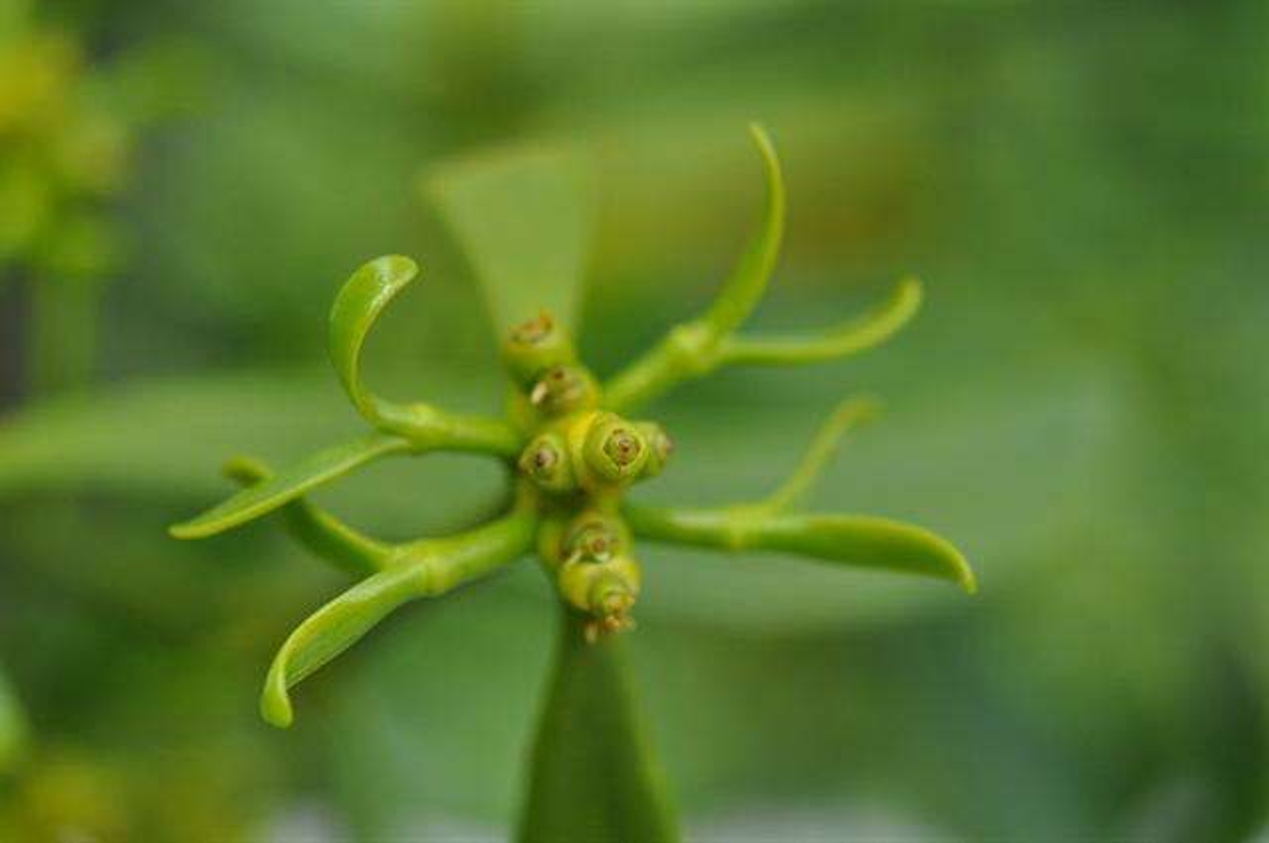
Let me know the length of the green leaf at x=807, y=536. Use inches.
0.7 in

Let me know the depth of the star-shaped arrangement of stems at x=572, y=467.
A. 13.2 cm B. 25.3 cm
A. 13.2 cm

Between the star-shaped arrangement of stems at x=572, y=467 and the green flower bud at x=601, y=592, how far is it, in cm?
0.7 cm

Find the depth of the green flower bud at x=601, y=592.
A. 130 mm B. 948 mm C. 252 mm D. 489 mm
A. 130 mm

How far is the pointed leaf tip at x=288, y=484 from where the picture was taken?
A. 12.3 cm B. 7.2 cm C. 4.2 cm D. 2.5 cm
A. 12.3 cm

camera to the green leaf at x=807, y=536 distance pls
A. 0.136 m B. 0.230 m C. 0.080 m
A. 0.136 m

